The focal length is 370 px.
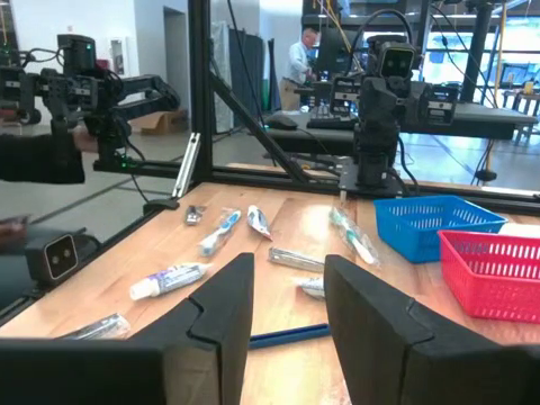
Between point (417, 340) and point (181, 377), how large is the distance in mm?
41

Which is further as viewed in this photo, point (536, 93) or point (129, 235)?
point (536, 93)

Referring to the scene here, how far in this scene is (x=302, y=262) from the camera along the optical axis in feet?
1.56

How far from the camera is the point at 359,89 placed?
58.0cm

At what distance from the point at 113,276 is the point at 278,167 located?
51.1 centimetres

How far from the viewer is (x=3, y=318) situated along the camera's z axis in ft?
1.18

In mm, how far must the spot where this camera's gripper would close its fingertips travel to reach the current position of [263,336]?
270

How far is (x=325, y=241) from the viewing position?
0.56 meters

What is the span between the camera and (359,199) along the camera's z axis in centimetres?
73.7

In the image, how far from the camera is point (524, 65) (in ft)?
12.99

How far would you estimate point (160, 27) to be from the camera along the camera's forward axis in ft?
14.59

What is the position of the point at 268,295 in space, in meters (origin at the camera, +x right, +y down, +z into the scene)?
(-0.002, 0.107, 0.424)

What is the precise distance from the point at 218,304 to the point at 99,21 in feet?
15.63

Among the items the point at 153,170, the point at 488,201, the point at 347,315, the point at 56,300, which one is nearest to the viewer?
the point at 347,315

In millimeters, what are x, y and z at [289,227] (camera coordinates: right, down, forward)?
(32, 41, 596)

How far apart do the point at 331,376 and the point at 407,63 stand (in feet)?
1.51

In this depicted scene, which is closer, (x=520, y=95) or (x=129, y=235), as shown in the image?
(x=129, y=235)

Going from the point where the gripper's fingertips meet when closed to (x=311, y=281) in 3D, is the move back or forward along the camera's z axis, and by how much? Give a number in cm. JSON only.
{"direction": "forward", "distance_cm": 32.5}

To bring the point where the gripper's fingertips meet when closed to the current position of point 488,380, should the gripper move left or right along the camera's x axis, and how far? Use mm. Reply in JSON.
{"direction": "right", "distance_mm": 17}

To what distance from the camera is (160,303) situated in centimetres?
39.6

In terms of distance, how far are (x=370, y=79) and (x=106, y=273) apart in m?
0.47

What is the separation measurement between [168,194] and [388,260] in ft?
1.66

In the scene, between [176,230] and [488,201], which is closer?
[176,230]

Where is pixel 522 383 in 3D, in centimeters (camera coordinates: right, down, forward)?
(2.6, 1.9, 3.8)

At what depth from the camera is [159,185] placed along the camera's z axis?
0.86 meters

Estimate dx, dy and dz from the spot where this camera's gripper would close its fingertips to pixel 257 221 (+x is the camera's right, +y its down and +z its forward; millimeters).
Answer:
(-29, 10, 463)

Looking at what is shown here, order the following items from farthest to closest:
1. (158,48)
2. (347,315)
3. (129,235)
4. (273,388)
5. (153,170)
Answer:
(158,48), (153,170), (129,235), (273,388), (347,315)
